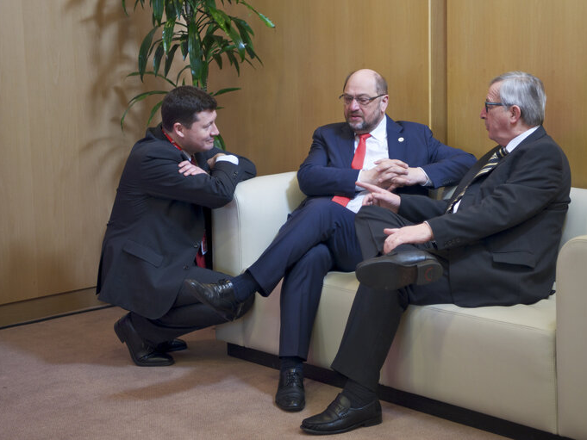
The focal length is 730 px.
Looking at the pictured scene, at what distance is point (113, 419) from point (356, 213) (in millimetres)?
1204

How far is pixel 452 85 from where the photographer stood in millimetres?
3271

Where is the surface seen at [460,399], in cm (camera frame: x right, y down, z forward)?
(54, 58, 234)

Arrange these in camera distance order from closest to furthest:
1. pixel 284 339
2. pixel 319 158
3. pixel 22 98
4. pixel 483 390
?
pixel 483 390 → pixel 284 339 → pixel 319 158 → pixel 22 98

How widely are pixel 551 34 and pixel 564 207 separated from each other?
0.85 m

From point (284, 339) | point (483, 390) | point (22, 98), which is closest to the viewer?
point (483, 390)

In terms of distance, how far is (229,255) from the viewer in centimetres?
310

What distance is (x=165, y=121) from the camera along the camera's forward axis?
3100 mm

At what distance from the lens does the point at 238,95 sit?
4.43 metres

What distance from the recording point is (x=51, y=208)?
4.04 m

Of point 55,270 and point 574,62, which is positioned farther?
point 55,270

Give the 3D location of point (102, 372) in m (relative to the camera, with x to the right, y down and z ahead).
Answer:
(-0.81, 0.65, 3.09)

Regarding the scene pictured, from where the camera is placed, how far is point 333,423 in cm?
238

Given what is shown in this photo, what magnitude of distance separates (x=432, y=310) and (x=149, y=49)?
8.48ft

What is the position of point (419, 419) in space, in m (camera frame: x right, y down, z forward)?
(0.43, 0.69, 2.49)

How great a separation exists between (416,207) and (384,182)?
0.90 feet

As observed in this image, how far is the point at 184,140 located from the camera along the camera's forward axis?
310 cm

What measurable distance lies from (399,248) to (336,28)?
1.76m

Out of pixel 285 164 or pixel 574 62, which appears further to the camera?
pixel 285 164

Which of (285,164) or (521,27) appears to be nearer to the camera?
(521,27)

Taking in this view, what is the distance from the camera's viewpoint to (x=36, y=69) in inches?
153

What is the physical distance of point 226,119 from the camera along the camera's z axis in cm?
454

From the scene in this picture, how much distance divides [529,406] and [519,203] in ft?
2.07
